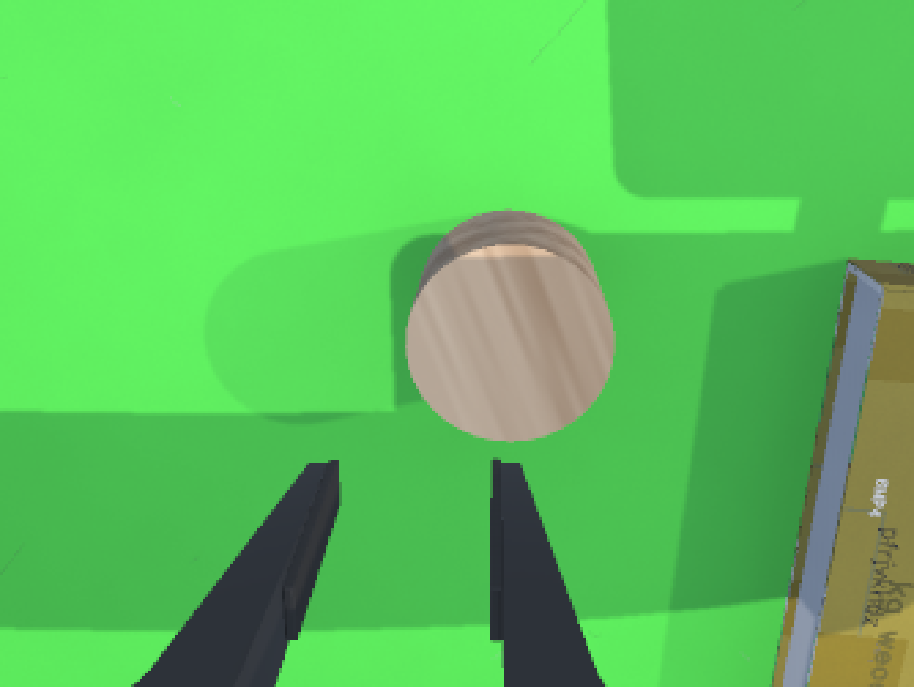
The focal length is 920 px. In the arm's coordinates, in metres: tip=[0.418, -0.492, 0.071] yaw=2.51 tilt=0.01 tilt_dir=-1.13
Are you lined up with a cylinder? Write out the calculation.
Cylinder: at (510, 327)
Spot straight below the gripper: (440, 343)
Gap right in the image ≈ 0.011 m
Gap up in the image ≈ 0.003 m
Image right, in the arm's axes = (cos(yaw), sin(yaw)) = (cos(2.51), sin(2.51)) = (-0.807, 0.590)
Image up, in the arm's axes = (-sin(yaw), cos(yaw)) = (-0.590, -0.807)
Move = gap right · image right + gap up · image up = 0.011 · (-0.807, 0.590) + 0.003 · (-0.590, -0.807) = (-0.011, 0.004) m
Goal = tip + move = (0.418, -0.492) + (-0.011, 0.004) = (0.407, -0.488) m
Distance to move = √((-0.011)² + 0.004²) = 0.012 m
Lined up (within 0.02 m)? 0.012 < 0.02, so yes
